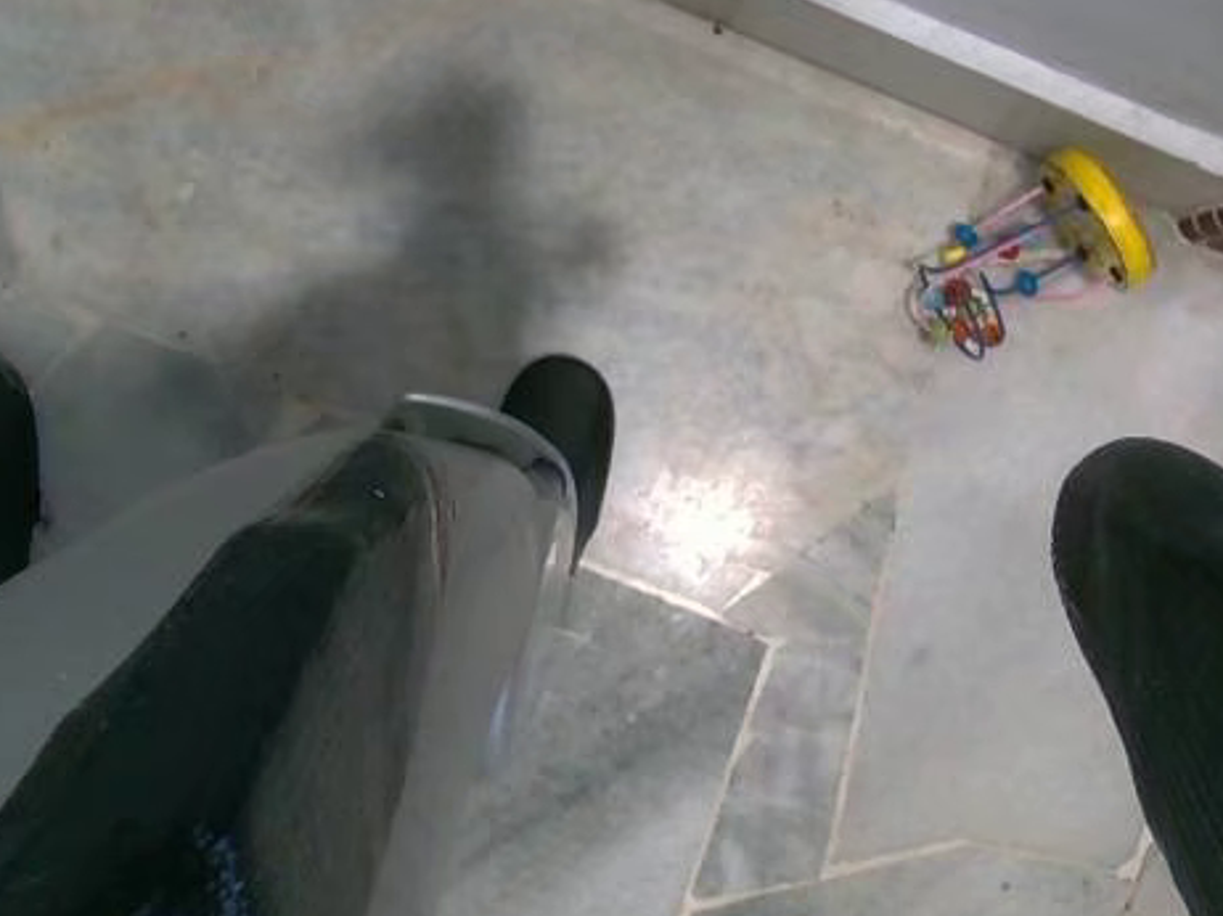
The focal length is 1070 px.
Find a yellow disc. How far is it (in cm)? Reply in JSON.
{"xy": [1102, 215], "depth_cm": 55.3}
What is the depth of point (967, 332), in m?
0.627
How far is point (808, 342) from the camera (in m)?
0.635
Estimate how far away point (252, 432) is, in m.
0.631
